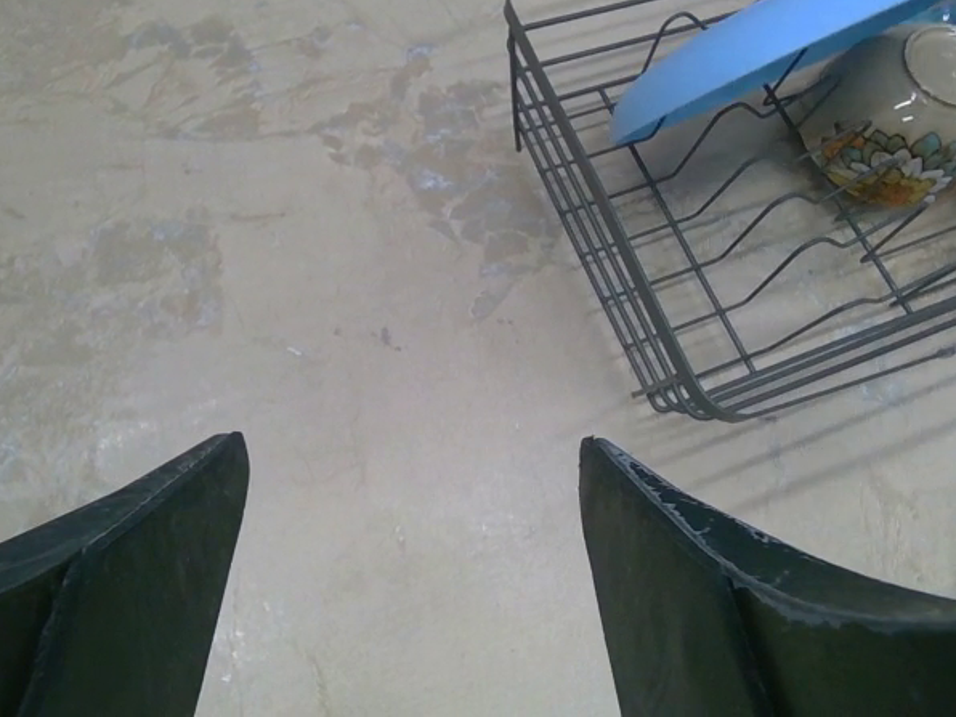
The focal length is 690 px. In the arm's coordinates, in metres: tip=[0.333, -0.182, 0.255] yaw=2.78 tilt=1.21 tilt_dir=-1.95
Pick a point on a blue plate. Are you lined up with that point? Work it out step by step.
Blue plate: pixel (849, 2)
Where the gripper would land, going straight down: (406, 543)
Gap right in the image ≈ 0.172 m
Gap up in the image ≈ 0.195 m
Image right, in the arm's axes = (cos(yaw), sin(yaw)) = (cos(2.78), sin(2.78)) = (-0.935, 0.354)
Image up, in the arm's axes = (-sin(yaw), cos(yaw)) = (-0.354, -0.935)
Move = gap right · image right + gap up · image up = 0.172 · (-0.935, 0.354) + 0.195 · (-0.354, -0.935) = (-0.230, -0.121) m
Goal = tip + move = (0.333, -0.182) + (-0.230, -0.121) = (0.103, -0.303) m
Distance to move = √((-0.230)² + (-0.121)²) = 0.260 m
Lined up (within 0.02 m)? 0.260 ≥ 0.02, so no
